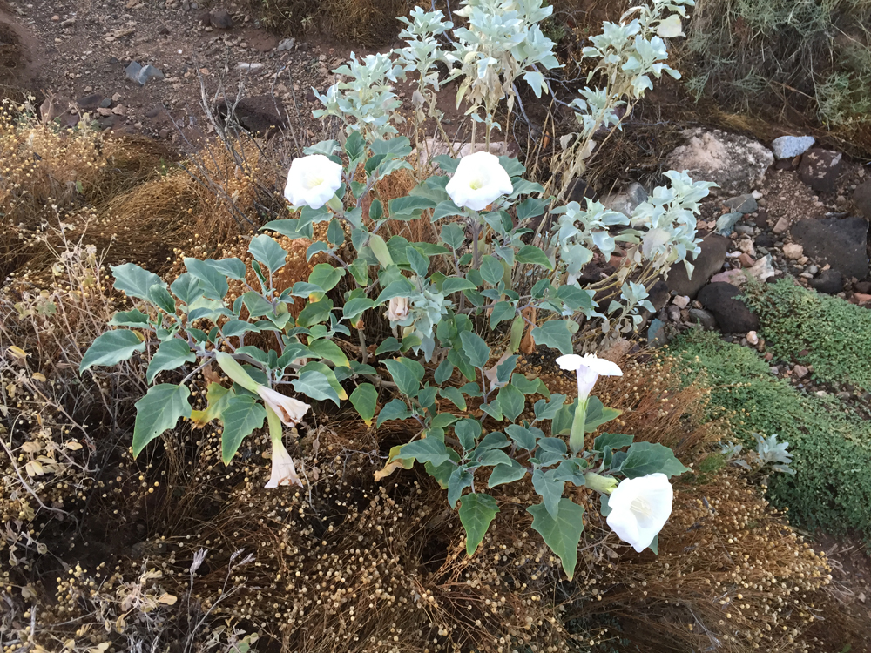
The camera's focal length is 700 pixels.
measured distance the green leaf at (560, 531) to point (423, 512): 1.3ft
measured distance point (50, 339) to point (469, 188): 3.7ft
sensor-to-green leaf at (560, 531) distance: 3.6ft
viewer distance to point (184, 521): 4.9ft
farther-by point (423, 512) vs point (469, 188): 1.1ft
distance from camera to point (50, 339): 5.4ft
